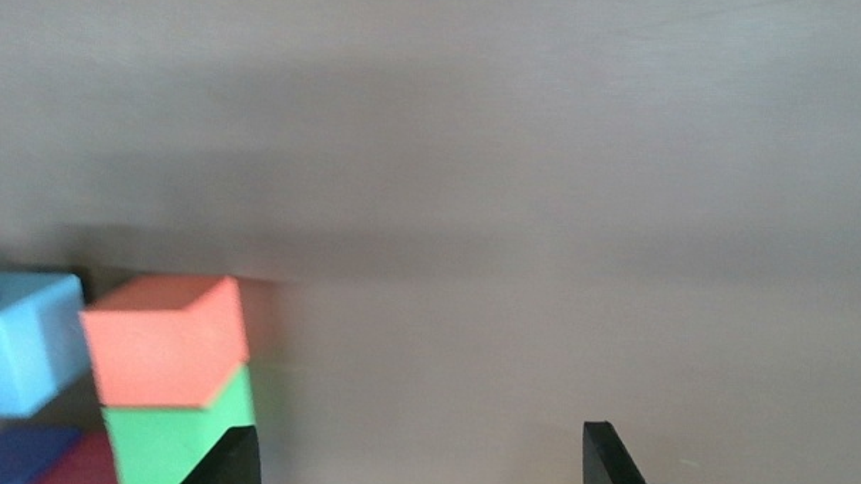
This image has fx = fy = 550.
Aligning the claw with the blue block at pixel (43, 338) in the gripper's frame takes 24 centimeters left and 2 centimeters down.
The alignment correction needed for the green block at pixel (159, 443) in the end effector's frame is 17 centimeters left and 8 centimeters down.
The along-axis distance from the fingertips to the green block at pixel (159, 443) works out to 16 centimeters.
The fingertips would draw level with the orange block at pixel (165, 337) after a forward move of 14 centimeters.
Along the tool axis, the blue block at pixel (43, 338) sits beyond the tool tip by 16 centimeters.
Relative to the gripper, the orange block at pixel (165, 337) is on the left.
